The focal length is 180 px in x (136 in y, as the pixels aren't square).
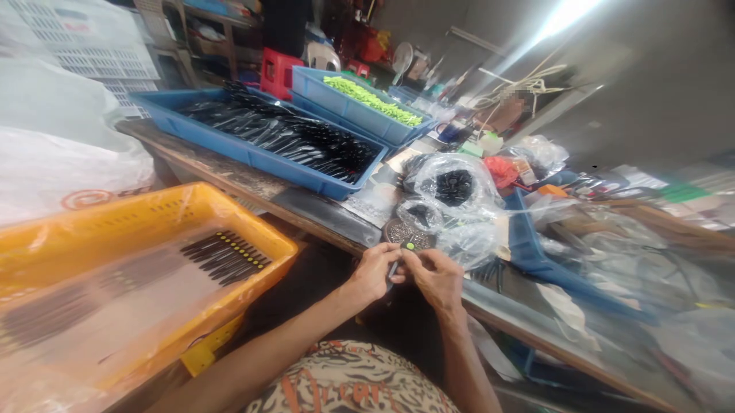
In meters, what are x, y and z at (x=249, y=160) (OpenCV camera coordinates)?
(-0.215, -0.118, 0.345)

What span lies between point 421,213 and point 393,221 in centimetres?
7.3

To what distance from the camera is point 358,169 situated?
46.5 centimetres

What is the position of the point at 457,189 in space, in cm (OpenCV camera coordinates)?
(26.2, -6.5, 49.8)

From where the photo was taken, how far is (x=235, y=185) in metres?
0.332

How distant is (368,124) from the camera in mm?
526

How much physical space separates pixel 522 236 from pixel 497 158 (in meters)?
0.653

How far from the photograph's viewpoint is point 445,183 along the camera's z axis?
1.672 ft

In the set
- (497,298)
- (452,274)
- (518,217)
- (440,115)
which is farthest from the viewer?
(440,115)

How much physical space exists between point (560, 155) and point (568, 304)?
0.879 meters

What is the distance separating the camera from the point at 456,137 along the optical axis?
1.018 metres

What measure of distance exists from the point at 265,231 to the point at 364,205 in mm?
253

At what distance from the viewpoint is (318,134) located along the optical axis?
42.4cm

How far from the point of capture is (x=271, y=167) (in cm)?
34.4

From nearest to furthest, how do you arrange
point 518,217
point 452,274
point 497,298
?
point 452,274
point 497,298
point 518,217

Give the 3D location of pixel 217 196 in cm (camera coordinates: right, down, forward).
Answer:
(-35.5, -3.4, 44.2)

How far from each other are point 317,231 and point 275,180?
164 mm

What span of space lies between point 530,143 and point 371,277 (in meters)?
1.150

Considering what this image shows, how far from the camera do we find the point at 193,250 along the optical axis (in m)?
0.535

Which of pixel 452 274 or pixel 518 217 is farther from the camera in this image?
pixel 518 217

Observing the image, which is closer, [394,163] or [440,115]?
[394,163]

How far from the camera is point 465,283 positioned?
343 millimetres

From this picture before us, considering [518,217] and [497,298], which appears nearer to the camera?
[497,298]
